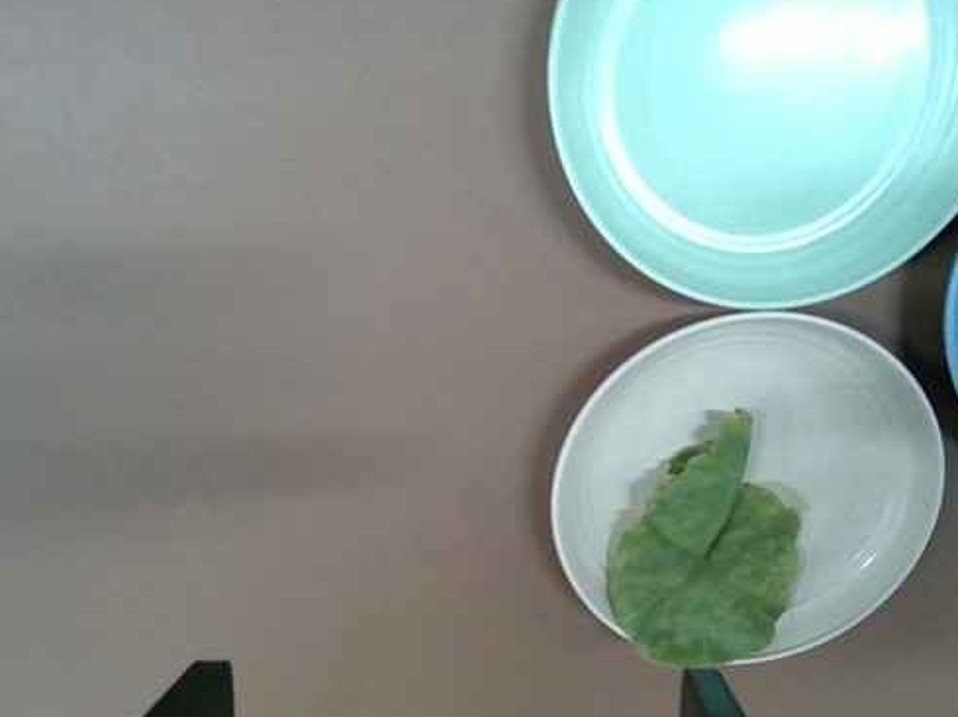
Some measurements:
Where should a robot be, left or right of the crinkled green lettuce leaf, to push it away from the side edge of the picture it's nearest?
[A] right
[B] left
A
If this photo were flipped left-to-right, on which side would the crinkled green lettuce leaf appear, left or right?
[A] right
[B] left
B
